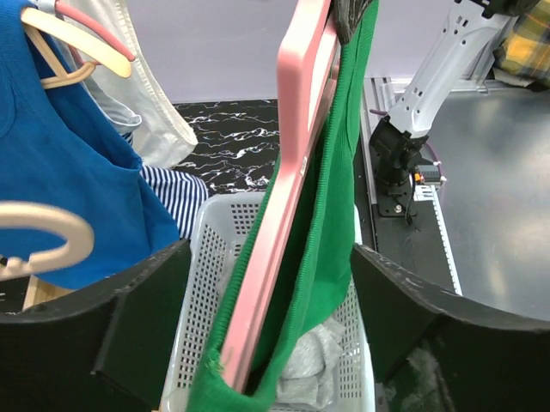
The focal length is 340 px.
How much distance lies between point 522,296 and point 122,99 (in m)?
0.73

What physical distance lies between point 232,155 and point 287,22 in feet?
1.05

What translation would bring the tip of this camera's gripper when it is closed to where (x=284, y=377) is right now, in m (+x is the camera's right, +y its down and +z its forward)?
(0.014, 0.208, 0.301)

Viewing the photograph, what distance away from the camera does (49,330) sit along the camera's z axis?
0.06 m

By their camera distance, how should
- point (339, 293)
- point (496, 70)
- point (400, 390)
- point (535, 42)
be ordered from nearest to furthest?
point (400, 390) < point (339, 293) < point (535, 42) < point (496, 70)

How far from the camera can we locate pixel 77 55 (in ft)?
1.13

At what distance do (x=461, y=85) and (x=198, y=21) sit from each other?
64.3cm

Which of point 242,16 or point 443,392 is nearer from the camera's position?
point 443,392

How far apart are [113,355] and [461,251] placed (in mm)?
639

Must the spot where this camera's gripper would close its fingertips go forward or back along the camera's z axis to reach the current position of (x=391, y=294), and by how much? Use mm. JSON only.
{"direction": "back", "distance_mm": 45}

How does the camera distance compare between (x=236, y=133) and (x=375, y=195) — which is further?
(x=236, y=133)

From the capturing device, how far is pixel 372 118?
0.78m

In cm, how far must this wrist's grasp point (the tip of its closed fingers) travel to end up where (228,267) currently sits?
46.8

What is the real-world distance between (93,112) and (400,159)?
0.47 meters

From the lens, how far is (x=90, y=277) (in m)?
0.57

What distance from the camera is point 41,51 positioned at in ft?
0.95

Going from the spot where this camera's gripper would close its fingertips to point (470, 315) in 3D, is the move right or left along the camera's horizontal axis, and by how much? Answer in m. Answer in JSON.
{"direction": "right", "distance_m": 0.045}

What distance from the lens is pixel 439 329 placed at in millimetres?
74

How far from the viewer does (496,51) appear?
761mm

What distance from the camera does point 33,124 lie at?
0.33 meters

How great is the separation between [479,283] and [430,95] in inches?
12.82

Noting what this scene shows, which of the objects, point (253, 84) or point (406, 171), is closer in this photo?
point (406, 171)

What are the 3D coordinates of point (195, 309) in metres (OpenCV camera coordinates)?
(-0.122, 0.152, 0.505)

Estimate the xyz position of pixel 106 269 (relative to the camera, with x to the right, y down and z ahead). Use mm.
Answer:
(-293, 105, 572)

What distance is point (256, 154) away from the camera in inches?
29.77

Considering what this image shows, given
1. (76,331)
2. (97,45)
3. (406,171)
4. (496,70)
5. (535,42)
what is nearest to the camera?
(76,331)

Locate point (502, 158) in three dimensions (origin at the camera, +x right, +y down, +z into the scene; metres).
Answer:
(0.475, -0.107, 0.696)
